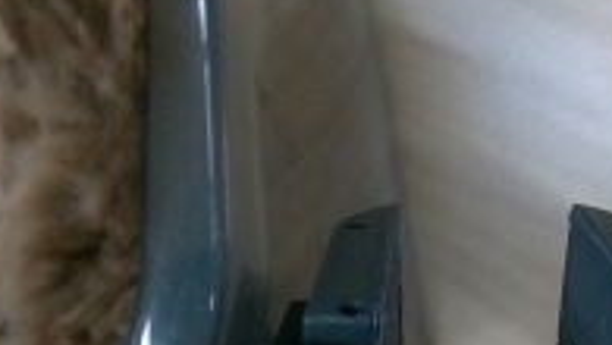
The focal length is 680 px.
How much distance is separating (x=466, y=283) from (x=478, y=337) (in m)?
0.016

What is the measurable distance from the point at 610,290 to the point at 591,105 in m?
0.122

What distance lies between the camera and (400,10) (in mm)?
235

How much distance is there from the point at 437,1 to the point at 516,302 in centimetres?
10.6

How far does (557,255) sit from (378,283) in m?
0.113

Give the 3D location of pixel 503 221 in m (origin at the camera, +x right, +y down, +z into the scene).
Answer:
(0.057, 0.014, 0.189)

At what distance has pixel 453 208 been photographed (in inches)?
7.80

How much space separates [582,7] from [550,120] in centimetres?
3.9

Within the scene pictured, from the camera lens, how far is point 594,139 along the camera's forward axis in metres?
0.185

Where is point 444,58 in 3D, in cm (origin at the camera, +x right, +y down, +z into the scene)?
(4.5, -3.7, 22.0)

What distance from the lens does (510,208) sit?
19.0 cm

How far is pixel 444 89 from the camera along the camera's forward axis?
21.5 cm

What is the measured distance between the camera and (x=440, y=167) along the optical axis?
205 millimetres

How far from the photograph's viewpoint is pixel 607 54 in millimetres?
193

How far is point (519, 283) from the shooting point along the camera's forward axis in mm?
180

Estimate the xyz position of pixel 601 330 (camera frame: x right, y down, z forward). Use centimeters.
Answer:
(3.9, 2.1, 8.4)

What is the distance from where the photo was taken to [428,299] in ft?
0.626

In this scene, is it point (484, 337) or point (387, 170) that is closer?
point (484, 337)

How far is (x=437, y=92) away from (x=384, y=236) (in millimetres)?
124
